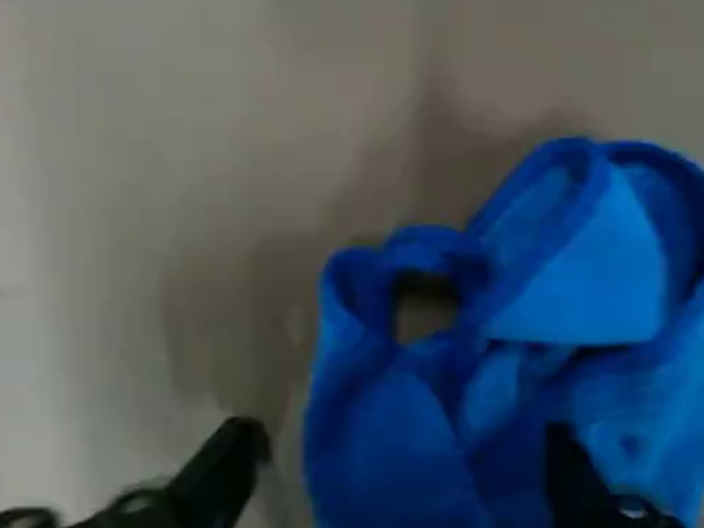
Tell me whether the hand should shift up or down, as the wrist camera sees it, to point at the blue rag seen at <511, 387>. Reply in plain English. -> The gripper should go up.
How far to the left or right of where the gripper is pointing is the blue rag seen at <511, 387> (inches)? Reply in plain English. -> Roughly 1.1 in right.
